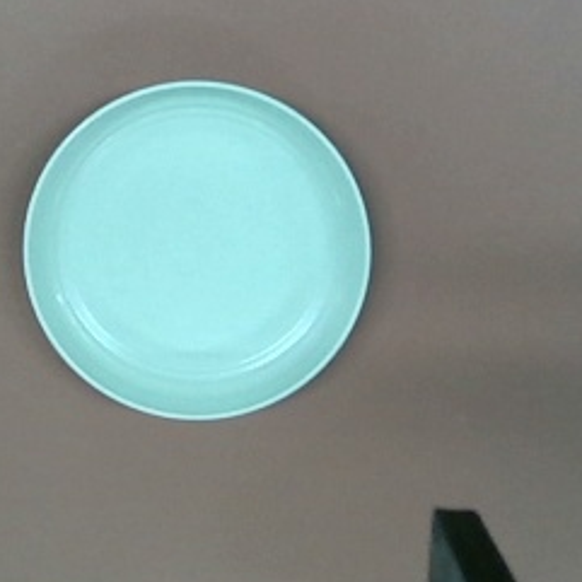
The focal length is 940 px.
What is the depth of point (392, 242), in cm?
56.0
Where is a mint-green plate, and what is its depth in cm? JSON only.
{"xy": [196, 216], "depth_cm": 55.4}
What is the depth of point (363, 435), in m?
0.580
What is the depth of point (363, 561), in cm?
59.4
